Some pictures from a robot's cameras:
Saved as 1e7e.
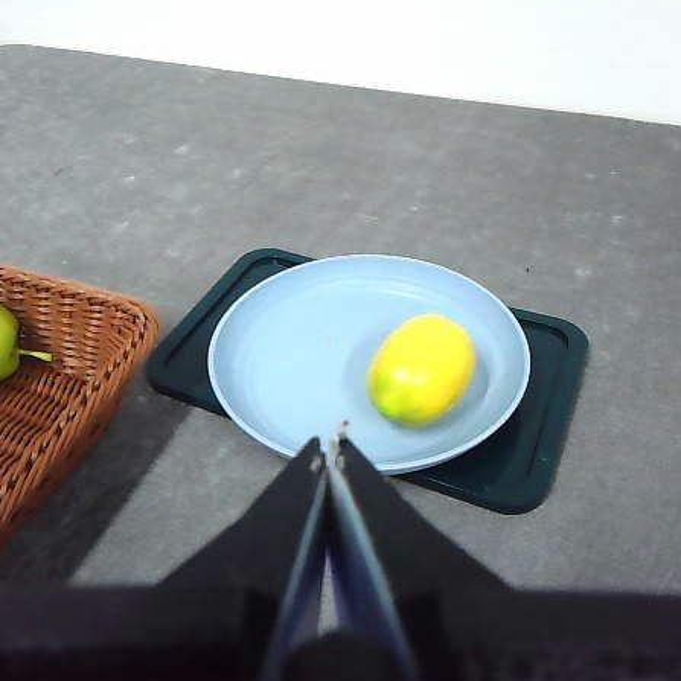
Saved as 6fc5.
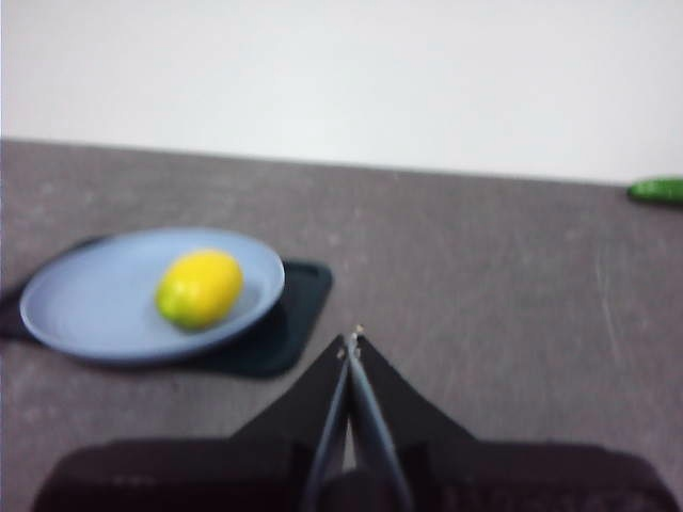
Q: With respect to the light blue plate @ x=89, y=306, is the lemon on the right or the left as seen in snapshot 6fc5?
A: right
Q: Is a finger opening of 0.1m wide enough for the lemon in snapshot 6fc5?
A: Yes
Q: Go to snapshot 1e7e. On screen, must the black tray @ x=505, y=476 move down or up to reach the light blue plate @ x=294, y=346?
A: up
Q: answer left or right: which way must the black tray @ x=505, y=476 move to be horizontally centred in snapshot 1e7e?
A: left
